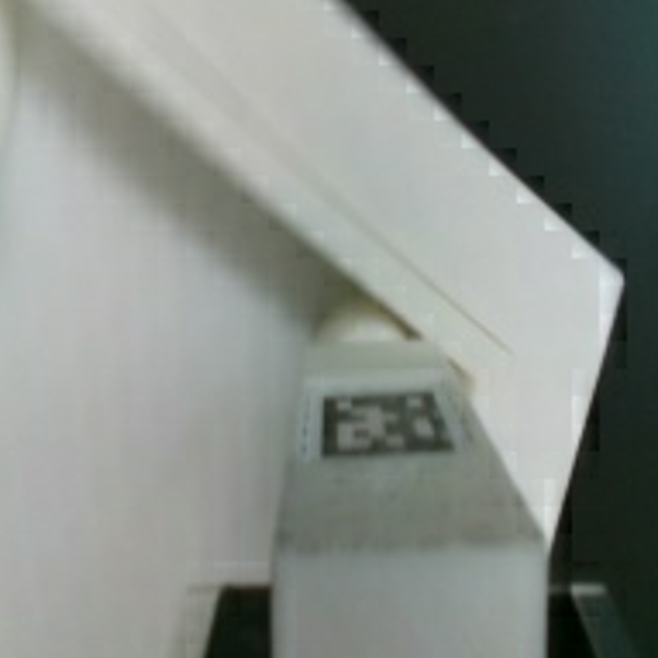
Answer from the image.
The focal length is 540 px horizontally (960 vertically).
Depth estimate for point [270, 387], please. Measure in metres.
0.151 metres

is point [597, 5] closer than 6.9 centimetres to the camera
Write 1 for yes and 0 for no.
0

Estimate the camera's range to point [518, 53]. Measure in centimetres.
14.6 centimetres

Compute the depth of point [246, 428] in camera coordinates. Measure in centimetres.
15.2 centimetres

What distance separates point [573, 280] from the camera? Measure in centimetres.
12.4 centimetres

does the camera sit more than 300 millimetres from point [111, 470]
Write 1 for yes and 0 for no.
0

